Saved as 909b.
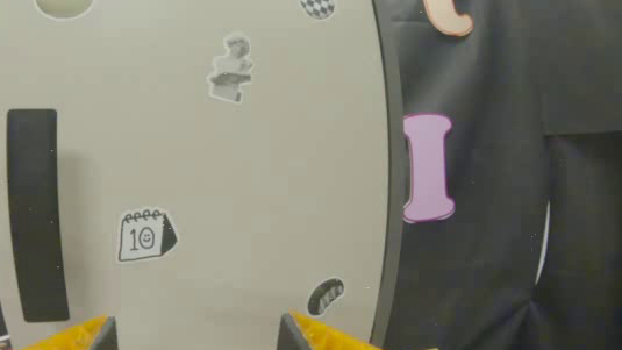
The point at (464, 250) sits 0.998 m from the camera.
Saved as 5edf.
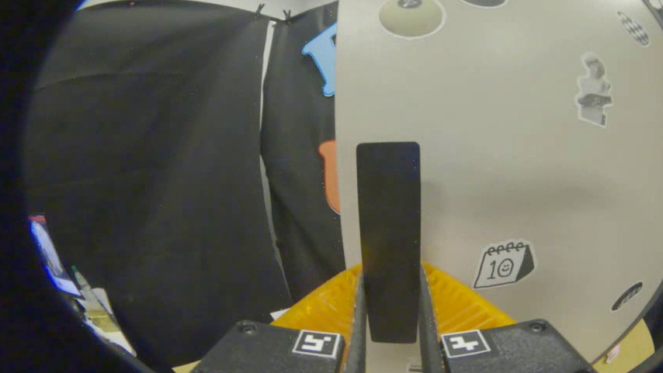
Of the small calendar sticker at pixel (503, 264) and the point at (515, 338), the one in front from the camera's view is the point at (515, 338).
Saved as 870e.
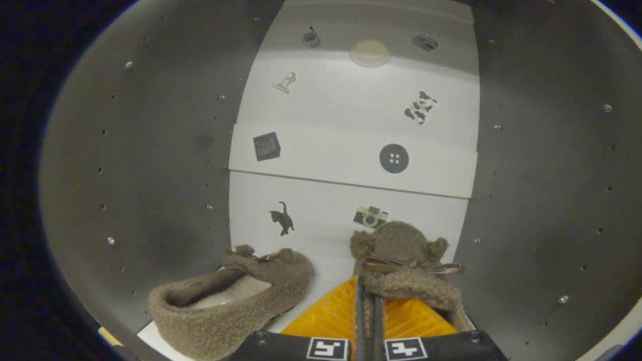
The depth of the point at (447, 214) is 0.267 m.
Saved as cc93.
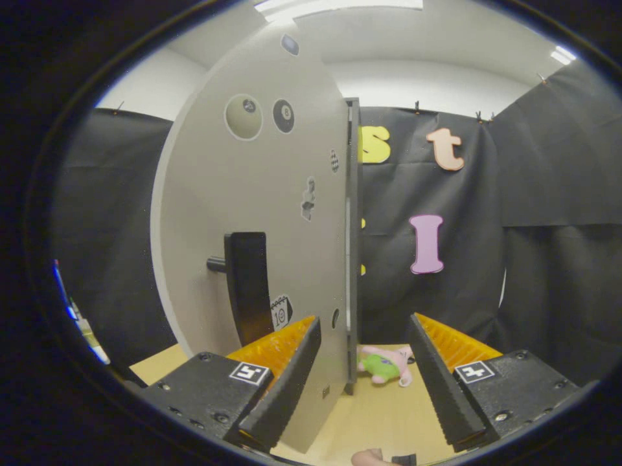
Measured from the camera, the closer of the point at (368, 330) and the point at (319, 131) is the point at (319, 131).
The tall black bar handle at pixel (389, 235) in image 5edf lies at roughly 0.132 m from the camera.
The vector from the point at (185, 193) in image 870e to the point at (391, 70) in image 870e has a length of 0.321 m.
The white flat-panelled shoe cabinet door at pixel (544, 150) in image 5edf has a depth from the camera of 0.128 m.
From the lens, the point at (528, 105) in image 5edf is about 0.129 m away.
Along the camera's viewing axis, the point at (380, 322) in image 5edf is 0.137 m out.
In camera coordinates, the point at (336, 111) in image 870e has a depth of 0.285 m.
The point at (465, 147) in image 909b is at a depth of 0.980 m.
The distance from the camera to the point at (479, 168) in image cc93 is 0.730 m.
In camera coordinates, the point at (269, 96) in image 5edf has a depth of 1.081 m.
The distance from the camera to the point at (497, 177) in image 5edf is 0.145 m.
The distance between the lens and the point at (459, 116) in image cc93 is 0.751 m.
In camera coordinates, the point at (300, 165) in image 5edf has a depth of 1.071 m.
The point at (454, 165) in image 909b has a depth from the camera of 0.979 m.
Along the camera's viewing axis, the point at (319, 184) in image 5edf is 1.051 m out.
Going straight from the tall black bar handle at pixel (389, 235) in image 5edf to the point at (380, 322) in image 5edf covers 0.072 m.
